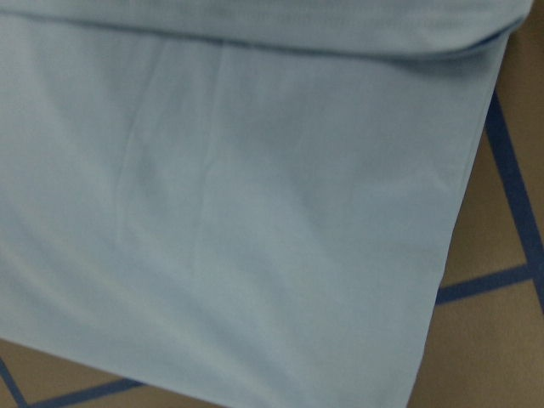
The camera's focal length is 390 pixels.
(1) Give the depth of the spot at pixel column 178, row 96 relative to the camera.
Solution: Close to 23.9 cm.
(2) Camera-to-spot at pixel column 99, row 179 range?
Solution: Depth: 26.2 cm.
(3) What's the camera depth reading for the spot at pixel column 124, row 30?
Solution: Roughly 23.6 cm.
